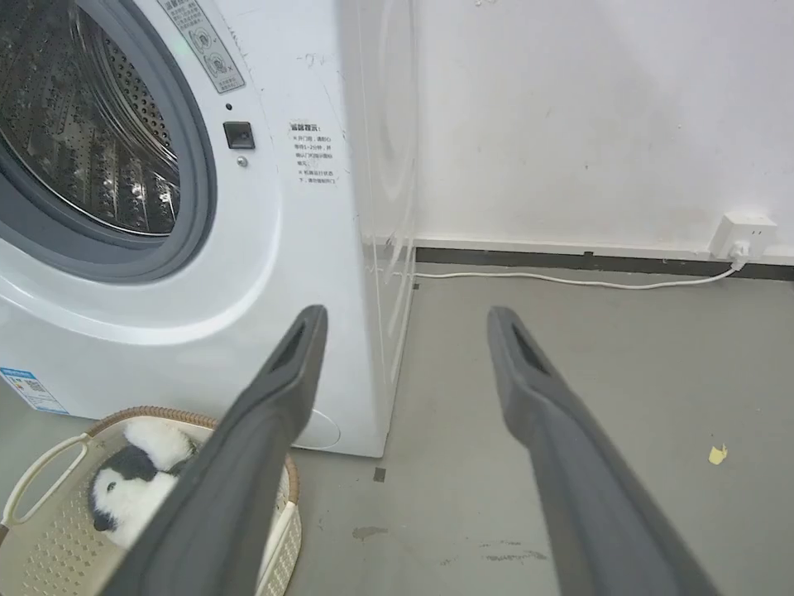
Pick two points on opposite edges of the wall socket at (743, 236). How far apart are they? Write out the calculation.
Real size ≈ 11.4 cm
Edges: (716, 234), (773, 240)
Size in pixels = √((773 − 716)² + (240 − 234)²) = 57 px
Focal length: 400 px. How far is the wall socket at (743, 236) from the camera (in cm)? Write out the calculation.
Distance from the camera = focal length × real size / size in pixels = 400 × 11.4 / 57 = 80.0 cm
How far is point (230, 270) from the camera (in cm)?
42.4
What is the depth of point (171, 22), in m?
0.287
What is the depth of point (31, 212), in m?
0.473
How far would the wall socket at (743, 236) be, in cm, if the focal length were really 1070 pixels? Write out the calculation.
Distance from the camera = focal length × real size / size in pixels = 1070 × 11.4 / 57 = 214.0 cm
